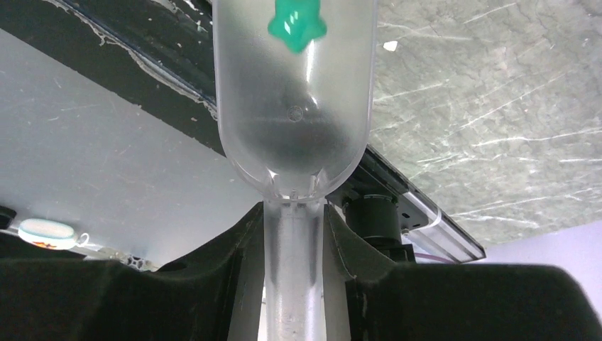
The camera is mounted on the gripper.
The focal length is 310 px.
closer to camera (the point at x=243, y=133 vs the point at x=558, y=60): the point at x=243, y=133
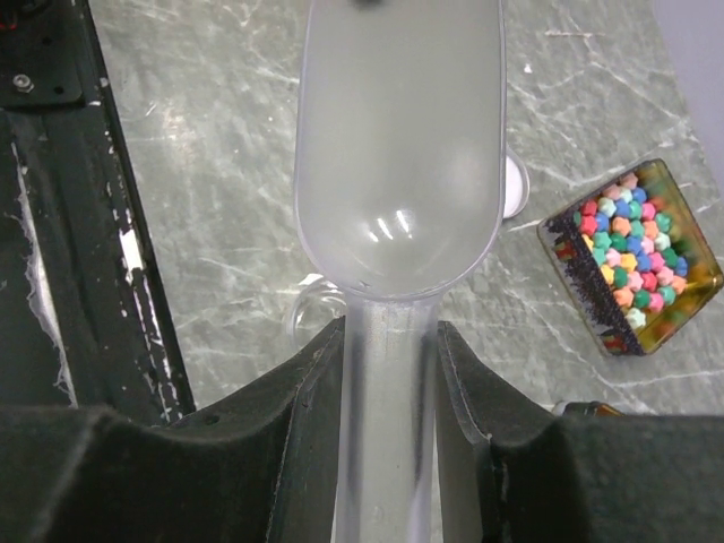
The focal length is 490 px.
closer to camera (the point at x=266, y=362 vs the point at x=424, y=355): the point at x=424, y=355
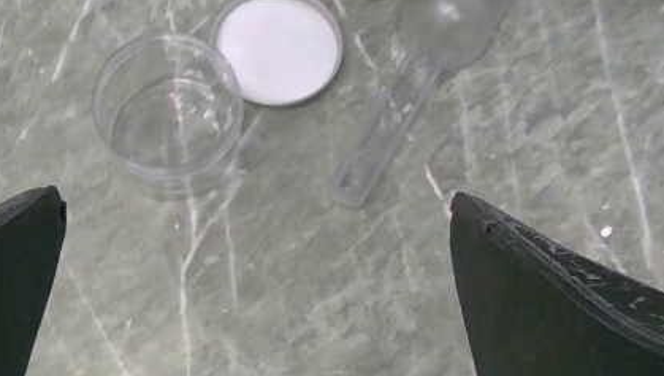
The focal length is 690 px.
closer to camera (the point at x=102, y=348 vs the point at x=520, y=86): the point at x=102, y=348
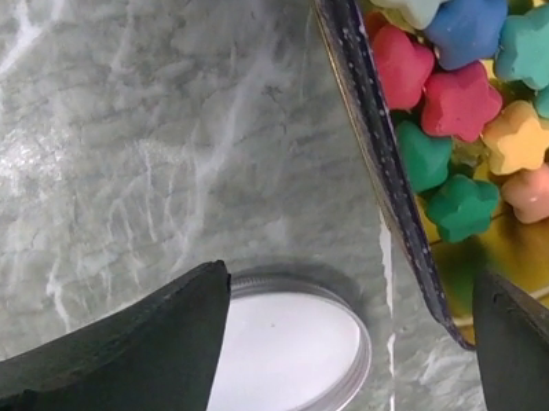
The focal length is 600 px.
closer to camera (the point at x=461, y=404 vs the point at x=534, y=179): the point at x=534, y=179
